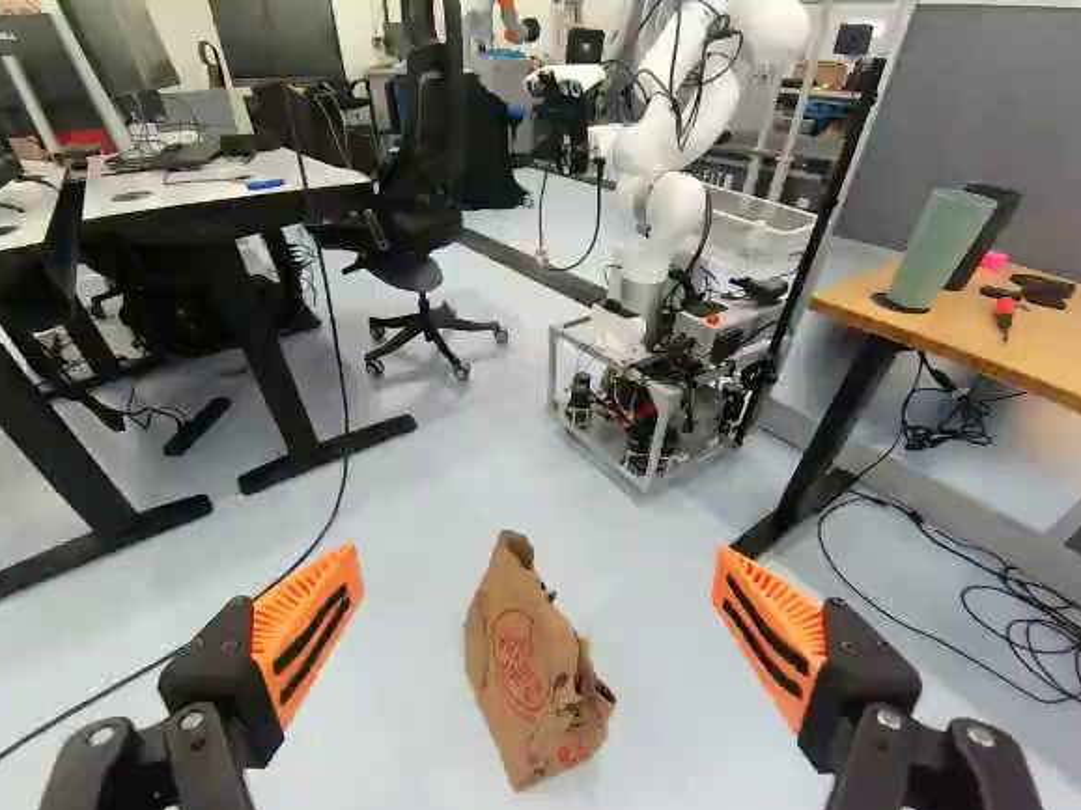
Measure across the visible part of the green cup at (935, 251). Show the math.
True size ≈ 8.0 cm
Opposite edges: (911, 237), (958, 264)
Size in pixels = √((958 - 911)² + (264 - 237)²) = 54 px
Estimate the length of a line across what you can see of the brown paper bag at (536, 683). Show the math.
True size ≈ 38.7 cm
Opposite edges: (487, 568), (572, 765)
Size in pixels = √((572 - 487)² + (765 - 568)²) = 215 px
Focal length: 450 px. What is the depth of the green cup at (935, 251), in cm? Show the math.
Distance = focal length × true size / size in pixels = 450 × 8.0 / 54 = 66.7 cm
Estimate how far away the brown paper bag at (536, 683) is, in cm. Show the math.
Distance = focal length × true size / size in pixels = 450 × 38.7 / 215 = 81.0 cm
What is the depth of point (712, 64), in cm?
88.1
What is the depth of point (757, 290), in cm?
120.8
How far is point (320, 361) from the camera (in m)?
2.06
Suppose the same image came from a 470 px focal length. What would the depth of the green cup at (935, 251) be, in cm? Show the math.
Distance = focal length × true size / size in pixels = 470 × 8.0 / 54 = 69.6 cm
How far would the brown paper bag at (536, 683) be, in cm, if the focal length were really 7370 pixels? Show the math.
Distance = focal length × true size / size in pixels = 7370 × 38.7 / 215 = 1326.6 cm
